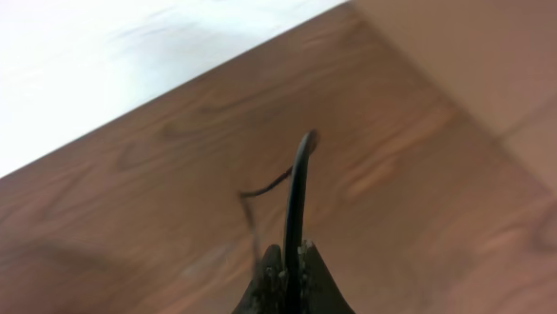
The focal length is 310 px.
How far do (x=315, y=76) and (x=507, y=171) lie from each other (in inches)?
14.37

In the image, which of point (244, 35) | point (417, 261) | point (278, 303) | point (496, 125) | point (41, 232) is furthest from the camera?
point (244, 35)

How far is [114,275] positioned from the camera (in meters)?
0.447

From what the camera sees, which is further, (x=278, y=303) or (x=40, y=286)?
(x=40, y=286)

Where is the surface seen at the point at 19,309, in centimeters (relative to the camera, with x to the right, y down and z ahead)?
(-36.2, 21.4, 43.1)

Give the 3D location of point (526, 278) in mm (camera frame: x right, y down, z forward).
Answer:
(351, 172, 426)

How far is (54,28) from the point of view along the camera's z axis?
39.5 cm

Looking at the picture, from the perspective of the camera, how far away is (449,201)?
477mm

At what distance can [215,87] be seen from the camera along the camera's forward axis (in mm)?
587

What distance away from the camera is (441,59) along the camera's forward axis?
540 millimetres

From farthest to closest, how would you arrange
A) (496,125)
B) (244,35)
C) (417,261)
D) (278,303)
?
1. (244,35)
2. (496,125)
3. (417,261)
4. (278,303)

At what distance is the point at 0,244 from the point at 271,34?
58.1 cm

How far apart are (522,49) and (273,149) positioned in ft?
1.272

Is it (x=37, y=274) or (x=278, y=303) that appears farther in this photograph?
(x=37, y=274)

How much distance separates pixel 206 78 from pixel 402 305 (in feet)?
1.652

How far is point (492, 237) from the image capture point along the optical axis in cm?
45.1

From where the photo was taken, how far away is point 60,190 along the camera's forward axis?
1.657ft

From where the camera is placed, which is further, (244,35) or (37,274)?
(244,35)

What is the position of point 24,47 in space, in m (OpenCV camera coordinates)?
(-0.321, -0.139, 0.393)

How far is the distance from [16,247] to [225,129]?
36.4 cm

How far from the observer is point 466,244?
0.448 meters

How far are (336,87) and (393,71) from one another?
0.117 meters

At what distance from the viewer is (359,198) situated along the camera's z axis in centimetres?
48.4
